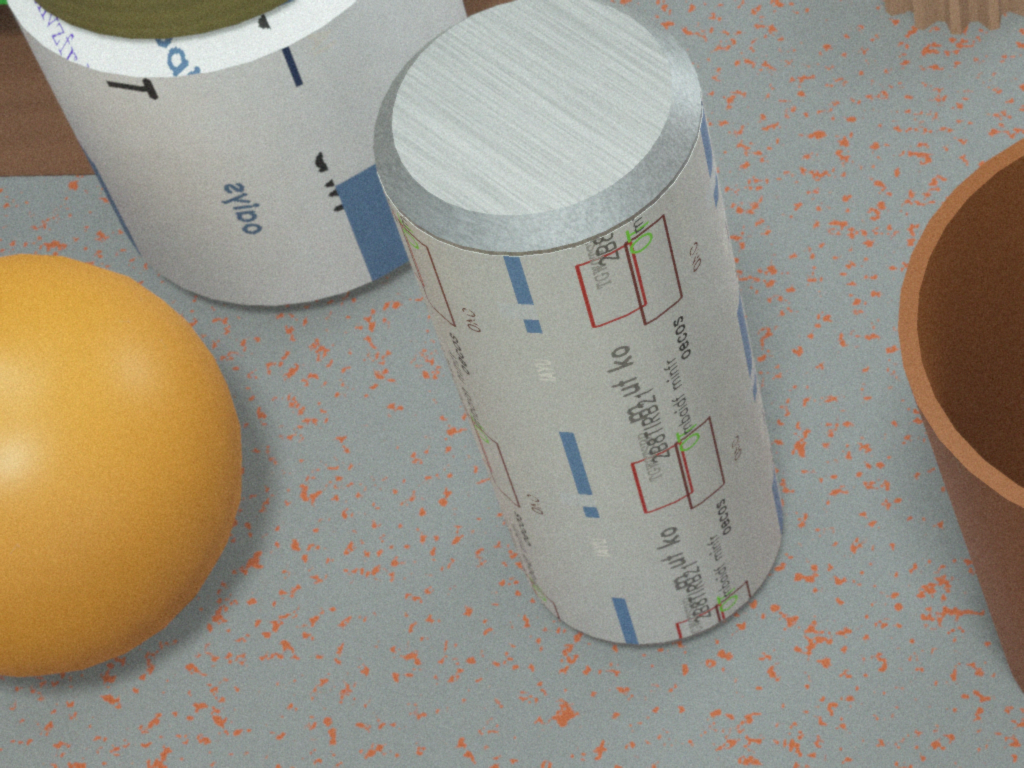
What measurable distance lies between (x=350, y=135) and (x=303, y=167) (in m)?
0.012

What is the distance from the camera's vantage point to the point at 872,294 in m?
0.528

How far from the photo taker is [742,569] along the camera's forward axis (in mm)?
477

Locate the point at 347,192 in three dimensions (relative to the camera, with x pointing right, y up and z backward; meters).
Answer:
(-0.034, 0.040, -0.523)

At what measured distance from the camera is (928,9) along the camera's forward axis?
0.562 metres

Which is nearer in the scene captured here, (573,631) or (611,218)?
(611,218)

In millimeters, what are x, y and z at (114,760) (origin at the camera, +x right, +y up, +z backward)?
(-79, -75, -499)

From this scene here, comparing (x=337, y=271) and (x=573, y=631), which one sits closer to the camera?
(x=573, y=631)

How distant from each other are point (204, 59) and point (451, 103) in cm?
10.2

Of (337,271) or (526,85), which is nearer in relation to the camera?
(526,85)

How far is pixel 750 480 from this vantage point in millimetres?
462

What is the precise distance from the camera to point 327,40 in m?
0.491

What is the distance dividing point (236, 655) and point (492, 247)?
152mm

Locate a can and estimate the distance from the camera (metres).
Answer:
(589, 309), 0.397 metres

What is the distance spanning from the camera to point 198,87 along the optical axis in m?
0.490

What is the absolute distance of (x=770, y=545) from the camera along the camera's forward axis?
485mm

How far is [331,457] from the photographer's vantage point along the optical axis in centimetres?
53.1

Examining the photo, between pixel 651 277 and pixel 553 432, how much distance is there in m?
0.041
